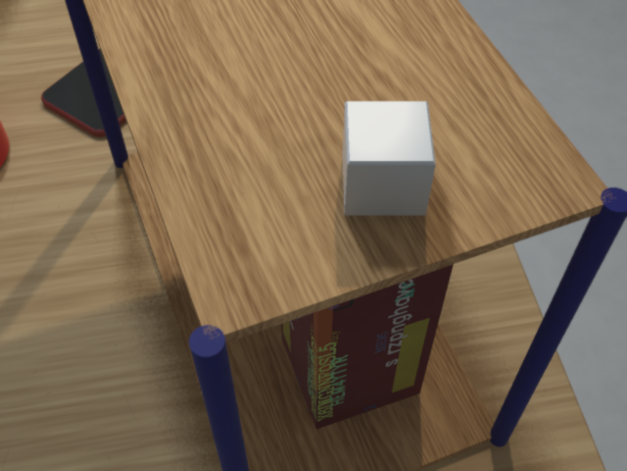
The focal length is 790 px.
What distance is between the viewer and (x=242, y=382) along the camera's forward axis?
1.718 ft

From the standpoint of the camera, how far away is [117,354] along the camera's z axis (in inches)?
21.34

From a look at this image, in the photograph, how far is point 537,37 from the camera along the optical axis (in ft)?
6.340

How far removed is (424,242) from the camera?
0.298m

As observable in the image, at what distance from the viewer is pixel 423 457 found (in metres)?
0.494

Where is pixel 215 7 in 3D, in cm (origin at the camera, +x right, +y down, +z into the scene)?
(-4.7, -10.9, 37.9)

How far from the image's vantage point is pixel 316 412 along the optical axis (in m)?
0.483

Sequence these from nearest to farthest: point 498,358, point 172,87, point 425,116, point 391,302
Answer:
1. point 425,116
2. point 172,87
3. point 391,302
4. point 498,358

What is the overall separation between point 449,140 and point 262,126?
0.257 ft

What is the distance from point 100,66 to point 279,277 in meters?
0.329

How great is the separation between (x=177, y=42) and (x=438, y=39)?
0.120 meters

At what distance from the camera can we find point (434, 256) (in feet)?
0.967

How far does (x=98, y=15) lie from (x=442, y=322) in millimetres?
312

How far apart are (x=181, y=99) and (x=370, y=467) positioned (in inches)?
10.48

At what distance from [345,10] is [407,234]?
0.133 m

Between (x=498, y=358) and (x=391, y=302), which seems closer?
(x=391, y=302)

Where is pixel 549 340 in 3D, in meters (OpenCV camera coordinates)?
(0.116, 0.051, 0.391)

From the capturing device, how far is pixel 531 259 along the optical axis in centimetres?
155.0

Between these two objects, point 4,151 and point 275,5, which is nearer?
point 275,5

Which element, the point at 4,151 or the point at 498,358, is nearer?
the point at 498,358

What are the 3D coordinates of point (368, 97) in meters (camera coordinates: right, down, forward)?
(0.024, -0.060, 0.344)

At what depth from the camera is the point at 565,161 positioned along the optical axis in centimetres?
32.2

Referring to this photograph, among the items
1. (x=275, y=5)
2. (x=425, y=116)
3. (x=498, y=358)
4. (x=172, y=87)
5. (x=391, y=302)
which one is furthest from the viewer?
(x=498, y=358)
